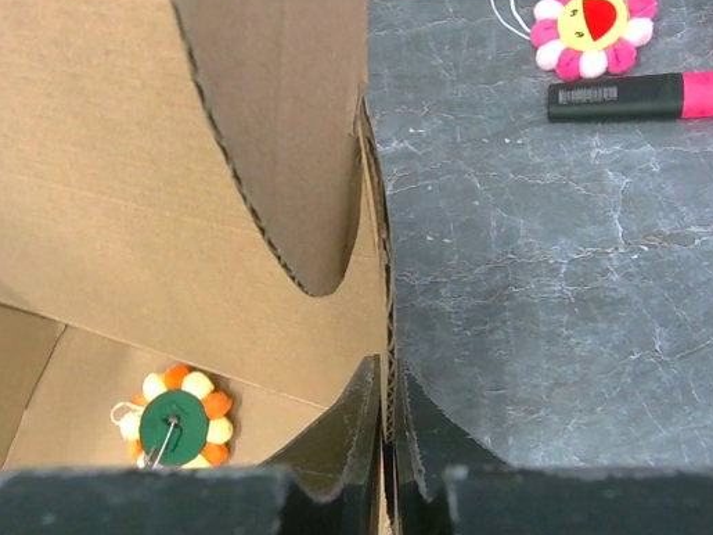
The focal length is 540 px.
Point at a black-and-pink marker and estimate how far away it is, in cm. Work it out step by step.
Position in the image: (676, 96)
Edges: (646, 75), (649, 117)
Size in pixels = sqrt((649 - 646)^2 + (117 - 75)^2) = 42 px
Actual size ≈ 2.5 cm
Distance = focal length * actual size / size in pixels = 540 * 2.5 / 42 = 32.1 cm
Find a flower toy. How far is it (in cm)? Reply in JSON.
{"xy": [173, 426], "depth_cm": 28.3}
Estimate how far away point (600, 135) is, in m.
0.32
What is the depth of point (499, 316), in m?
0.30
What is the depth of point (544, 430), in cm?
28.0
